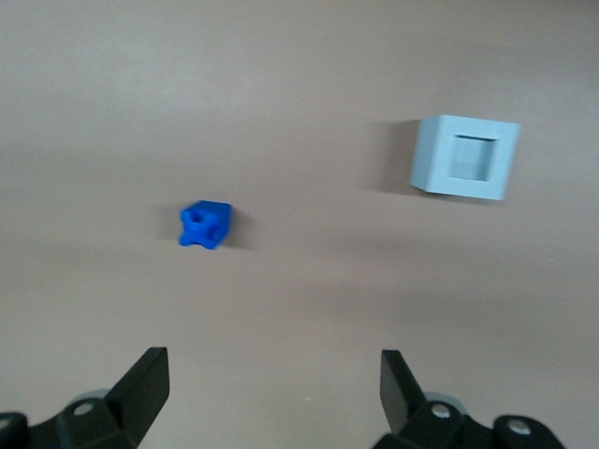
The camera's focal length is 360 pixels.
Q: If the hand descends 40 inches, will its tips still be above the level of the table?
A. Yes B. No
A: B.
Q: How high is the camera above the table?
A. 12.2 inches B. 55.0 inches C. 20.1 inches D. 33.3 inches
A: C.
